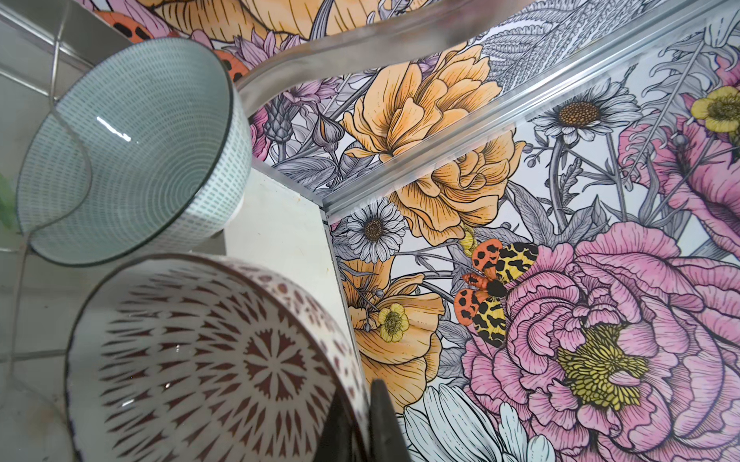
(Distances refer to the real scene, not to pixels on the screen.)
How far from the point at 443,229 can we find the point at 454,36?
35.1cm

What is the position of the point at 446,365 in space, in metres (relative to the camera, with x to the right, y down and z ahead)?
(0.122, 0.203, 0.418)

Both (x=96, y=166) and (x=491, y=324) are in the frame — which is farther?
(x=491, y=324)

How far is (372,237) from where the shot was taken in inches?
20.44

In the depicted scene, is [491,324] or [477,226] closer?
[491,324]

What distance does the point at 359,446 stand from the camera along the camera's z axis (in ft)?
0.219

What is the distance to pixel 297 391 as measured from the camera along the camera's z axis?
115mm

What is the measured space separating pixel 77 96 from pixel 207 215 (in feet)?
0.349

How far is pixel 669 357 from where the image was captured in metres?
0.329

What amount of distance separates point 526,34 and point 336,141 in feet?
0.915

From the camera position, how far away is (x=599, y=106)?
0.416 m

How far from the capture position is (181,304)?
4.14 inches

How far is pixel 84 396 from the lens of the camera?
92 millimetres

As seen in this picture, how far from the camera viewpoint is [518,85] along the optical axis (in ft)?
1.426

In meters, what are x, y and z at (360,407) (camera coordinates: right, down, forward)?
(-0.003, 0.046, 0.071)

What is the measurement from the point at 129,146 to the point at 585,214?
50.8 centimetres

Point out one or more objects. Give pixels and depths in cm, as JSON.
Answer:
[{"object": "pale mint bowl", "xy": [133, 150], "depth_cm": 14.5}, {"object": "red-patterned bowl", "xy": [203, 363], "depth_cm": 11.9}]

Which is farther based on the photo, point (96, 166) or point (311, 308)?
point (96, 166)
